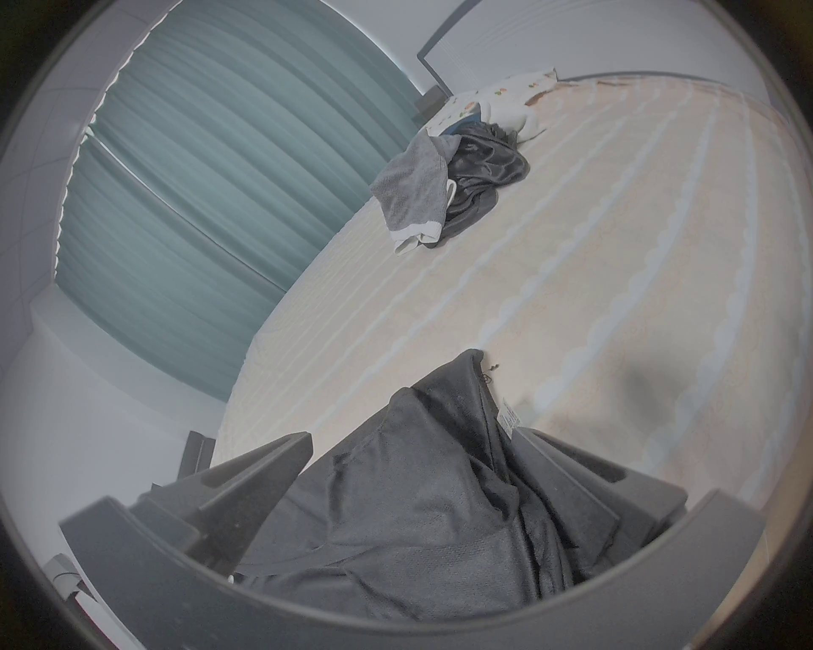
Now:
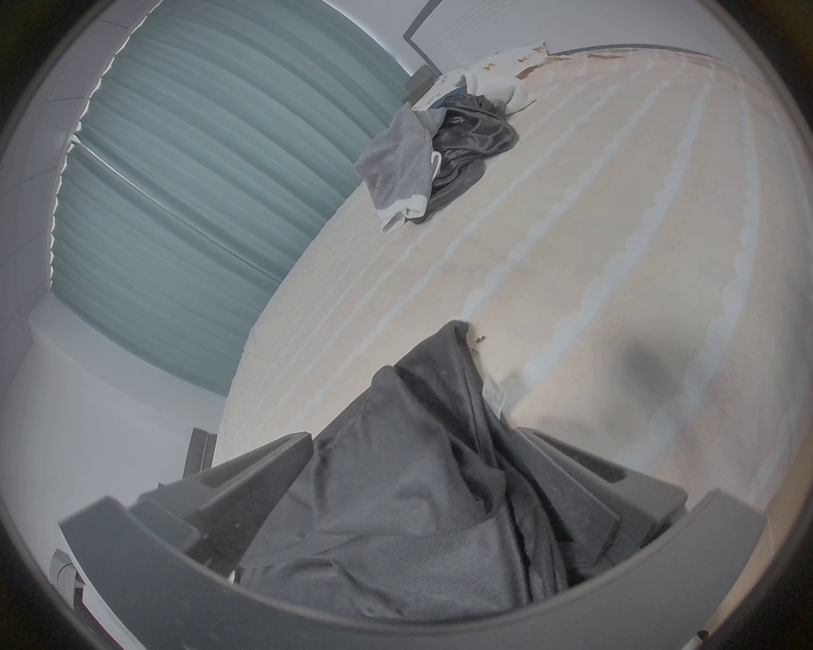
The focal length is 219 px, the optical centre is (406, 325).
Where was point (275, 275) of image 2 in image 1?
[278, 283]
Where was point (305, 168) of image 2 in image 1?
[315, 180]
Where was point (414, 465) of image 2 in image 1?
[433, 481]
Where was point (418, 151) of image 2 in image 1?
[434, 178]
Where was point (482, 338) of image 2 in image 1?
[495, 366]
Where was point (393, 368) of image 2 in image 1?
[410, 390]
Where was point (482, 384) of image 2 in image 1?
[498, 410]
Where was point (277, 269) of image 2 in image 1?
[281, 278]
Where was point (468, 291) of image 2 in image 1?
[482, 321]
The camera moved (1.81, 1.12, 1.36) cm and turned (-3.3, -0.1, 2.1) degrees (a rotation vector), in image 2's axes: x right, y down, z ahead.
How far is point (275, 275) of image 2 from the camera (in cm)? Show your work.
Same point in image 1: (278, 283)
Lens distortion: too large to triangulate
Depth by eye ≈ 151.3 cm
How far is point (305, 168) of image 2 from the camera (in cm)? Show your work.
Same point in image 1: (315, 180)
Lens distortion: too large to triangulate
Depth by eye ≈ 114.9 cm
